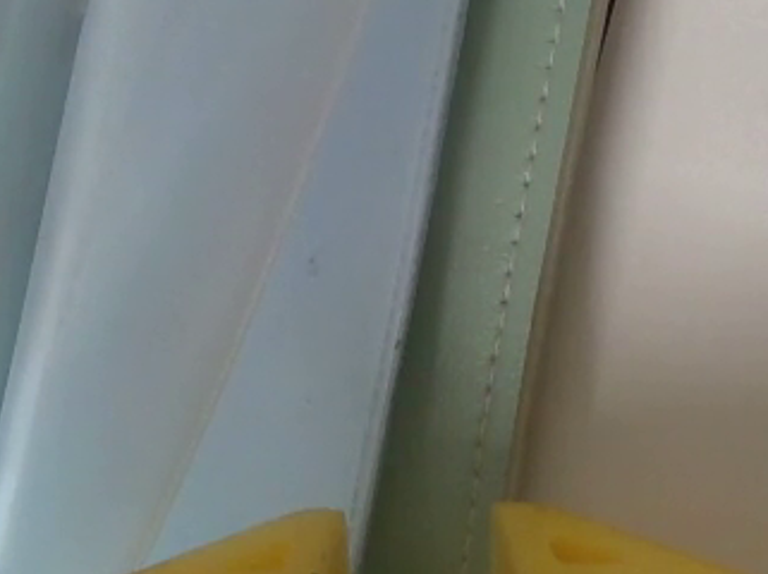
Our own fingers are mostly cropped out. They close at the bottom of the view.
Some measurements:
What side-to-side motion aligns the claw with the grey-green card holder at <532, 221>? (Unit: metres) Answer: Right by 0.011m
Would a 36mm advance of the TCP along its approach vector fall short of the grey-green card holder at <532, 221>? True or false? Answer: False
